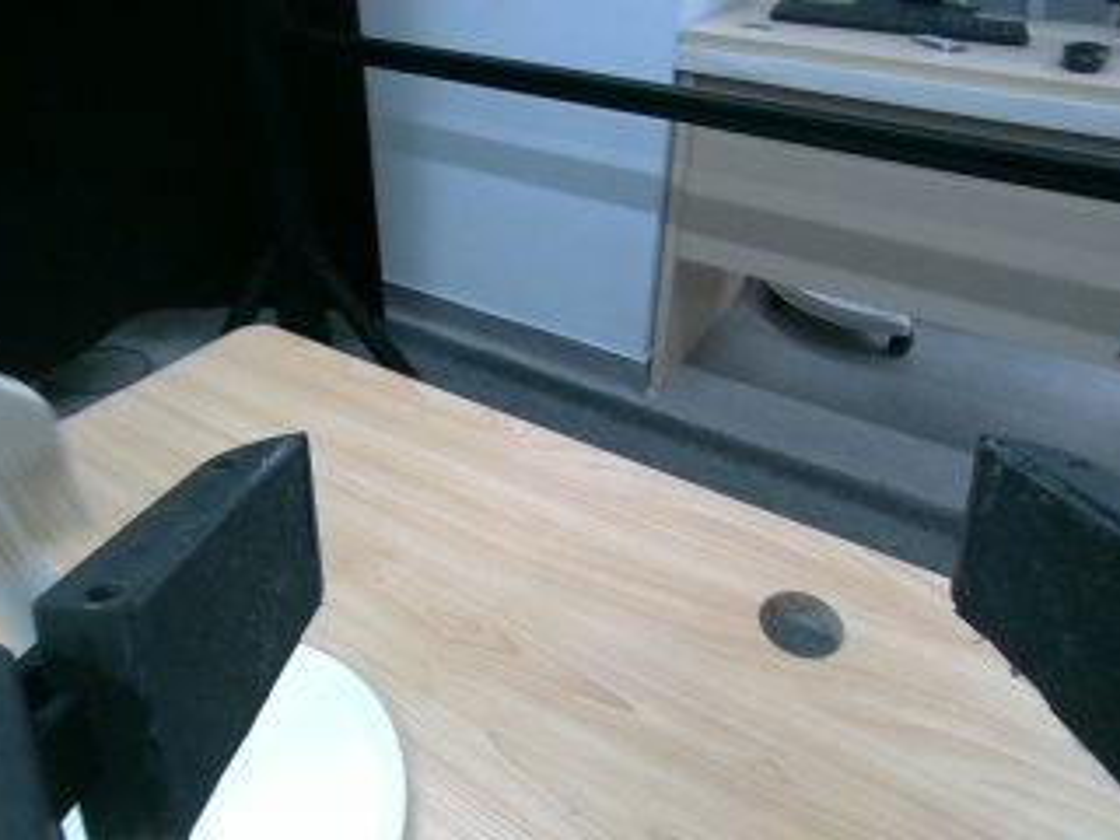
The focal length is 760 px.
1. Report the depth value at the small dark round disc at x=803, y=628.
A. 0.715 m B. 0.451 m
B
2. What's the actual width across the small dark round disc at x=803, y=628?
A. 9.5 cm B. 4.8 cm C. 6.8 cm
B
